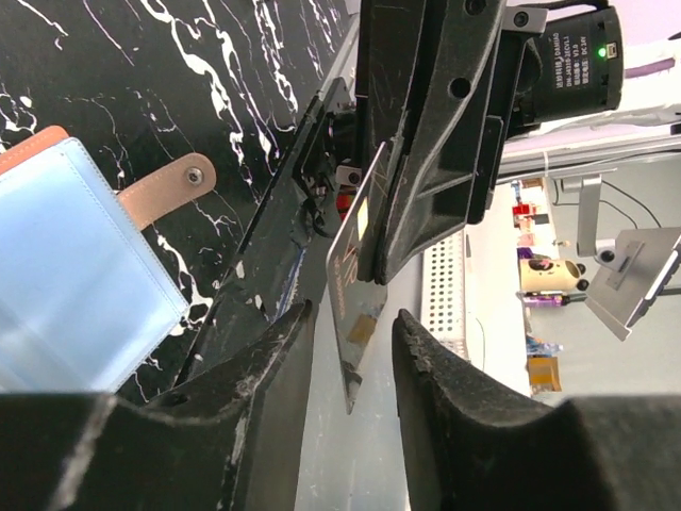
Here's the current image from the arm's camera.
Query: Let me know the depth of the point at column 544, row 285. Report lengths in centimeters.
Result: The depth is 293.6 cm.
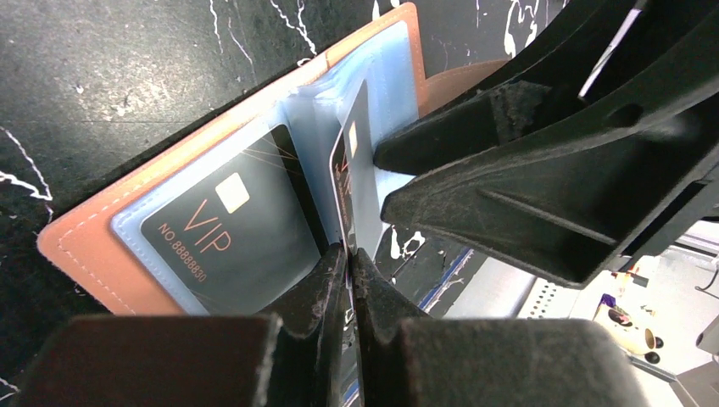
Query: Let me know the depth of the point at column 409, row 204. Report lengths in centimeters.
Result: The depth is 13.4 cm.
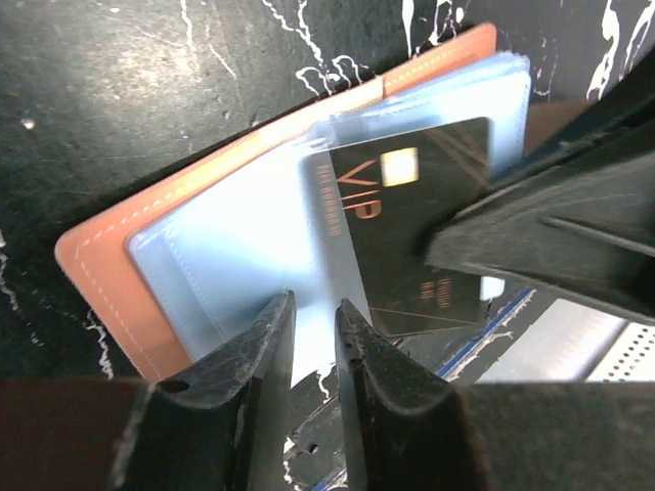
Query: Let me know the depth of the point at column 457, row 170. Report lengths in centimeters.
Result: The depth is 13.5 cm.
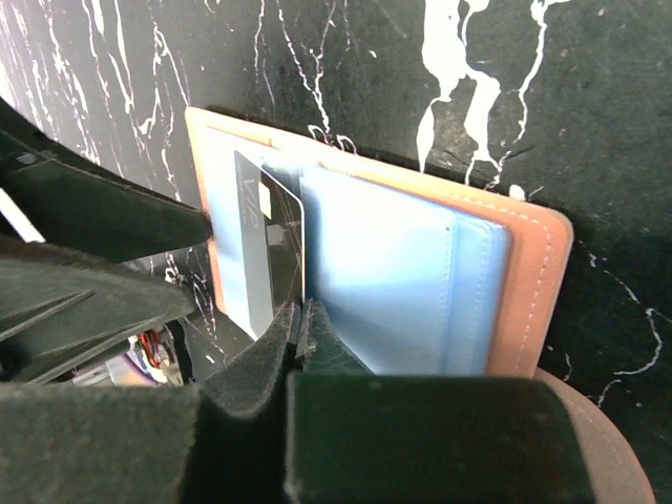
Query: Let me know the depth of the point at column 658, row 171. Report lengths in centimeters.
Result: The depth is 8.0 cm.
